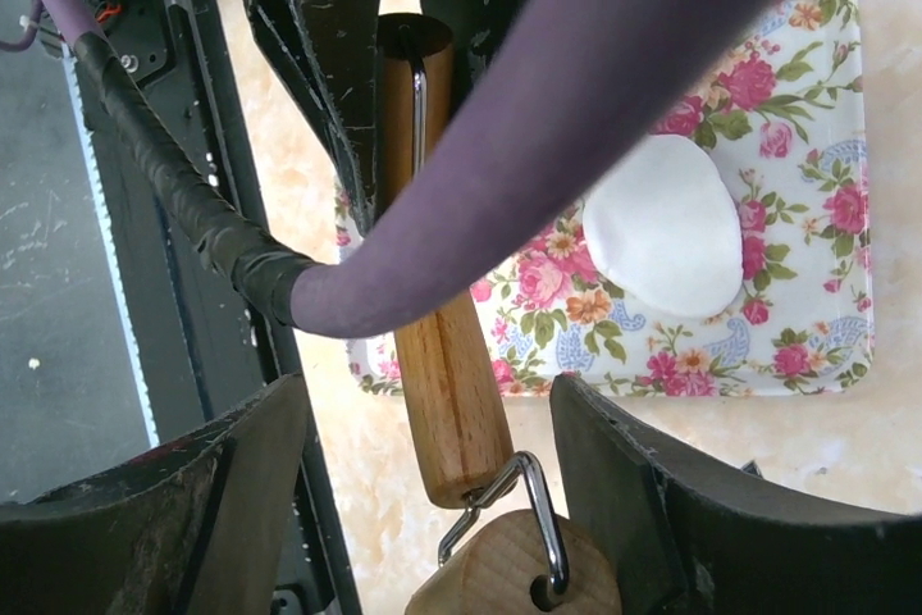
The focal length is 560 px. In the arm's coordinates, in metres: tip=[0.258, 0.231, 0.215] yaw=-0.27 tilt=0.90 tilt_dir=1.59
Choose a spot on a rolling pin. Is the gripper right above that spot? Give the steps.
Rolling pin: at (489, 470)
Going straight down, the gripper lands at: (428, 387)
Error right in the picture ~ 0.020 m
Error up in the picture ~ -0.016 m
Picture right, in the arm's axes = (cos(yaw), sin(yaw)) = (cos(-0.27), sin(-0.27)) = (0.964, -0.267)
Picture up, in the arm's axes = (-sin(yaw), cos(yaw)) = (0.267, 0.964)
Move = error right * picture right + error up * picture up = 0.020 * (0.964, -0.267) + (-0.016) * (0.267, 0.964) = (0.015, -0.021) m
Goal = tip + move = (0.258, 0.231) + (0.015, -0.021) = (0.273, 0.210) m
Distance to move = sqrt(0.015**2 + (-0.021)**2) = 0.026 m
Lined up (within 0.02 m)? 0.026 >= 0.02, so no
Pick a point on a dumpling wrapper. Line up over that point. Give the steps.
Dumpling wrapper: at (660, 212)
Going straight down, the gripper lands at: (428, 387)
Error right in the picture ~ 0.065 m
Error up in the picture ~ 0.072 m
Picture right, in the arm's axes = (cos(yaw), sin(yaw)) = (cos(-0.27), sin(-0.27)) = (0.964, -0.267)
Picture up, in the arm's axes = (-sin(yaw), cos(yaw)) = (0.267, 0.964)
Move = error right * picture right + error up * picture up = 0.065 * (0.964, -0.267) + 0.072 * (0.267, 0.964) = (0.082, 0.052) m
Goal = tip + move = (0.258, 0.231) + (0.082, 0.052) = (0.340, 0.283) m
Distance to move = sqrt(0.082**2 + 0.052**2) = 0.097 m
Lined up to begin with (within 0.02 m)? 0.097 >= 0.02, so no
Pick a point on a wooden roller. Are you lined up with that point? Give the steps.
Wooden roller: at (464, 445)
Going straight down, the gripper lands at: (428, 387)
Error right in the picture ~ 0.013 m
Error up in the picture ~ -0.011 m
Picture right, in the arm's axes = (cos(yaw), sin(yaw)) = (cos(-0.27), sin(-0.27)) = (0.964, -0.267)
Picture up, in the arm's axes = (-sin(yaw), cos(yaw)) = (0.267, 0.964)
Move = error right * picture right + error up * picture up = 0.013 * (0.964, -0.267) + (-0.011) * (0.267, 0.964) = (0.010, -0.014) m
Goal = tip + move = (0.258, 0.231) + (0.010, -0.014) = (0.268, 0.217) m
Distance to move = sqrt(0.010**2 + (-0.014)**2) = 0.017 m
Lined up (within 0.02 m)? 0.017 < 0.02, so yes
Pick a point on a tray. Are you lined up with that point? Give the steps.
Tray: at (772, 114)
Going straight down, the gripper lands at: (428, 387)
Error right in the picture ~ 0.121 m
Error up in the picture ~ 0.124 m
Picture right, in the arm's axes = (cos(yaw), sin(yaw)) = (cos(-0.27), sin(-0.27)) = (0.964, -0.267)
Picture up, in the arm's axes = (-sin(yaw), cos(yaw)) = (0.267, 0.964)
Move = error right * picture right + error up * picture up = 0.121 * (0.964, -0.267) + 0.124 * (0.267, 0.964) = (0.150, 0.087) m
Goal = tip + move = (0.258, 0.231) + (0.150, 0.087) = (0.408, 0.318) m
Distance to move = sqrt(0.150**2 + 0.087**2) = 0.173 m
Lined up (within 0.02 m)? 0.173 >= 0.02, so no
